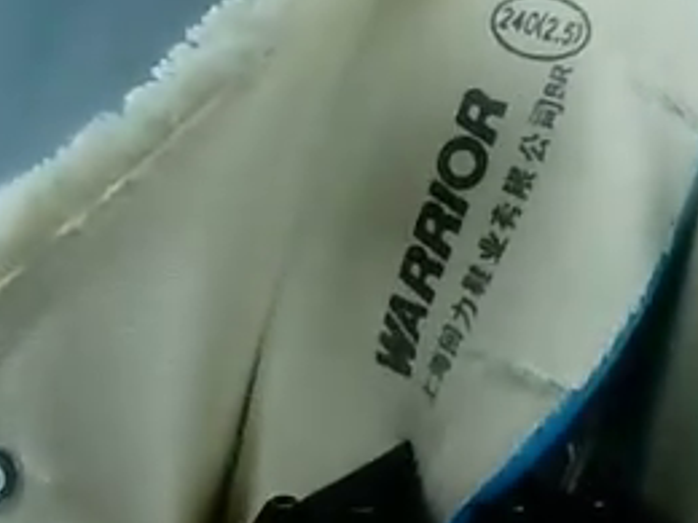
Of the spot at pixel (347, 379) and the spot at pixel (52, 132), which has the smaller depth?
the spot at pixel (347, 379)
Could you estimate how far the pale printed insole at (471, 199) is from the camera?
0.084 meters
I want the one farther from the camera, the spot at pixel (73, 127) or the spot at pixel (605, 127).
the spot at pixel (73, 127)
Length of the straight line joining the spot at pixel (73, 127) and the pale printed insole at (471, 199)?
0.175 meters
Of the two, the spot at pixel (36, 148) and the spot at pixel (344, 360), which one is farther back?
the spot at pixel (36, 148)
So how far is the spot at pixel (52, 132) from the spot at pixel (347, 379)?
0.182 meters
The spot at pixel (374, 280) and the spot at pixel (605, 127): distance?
0.043 meters
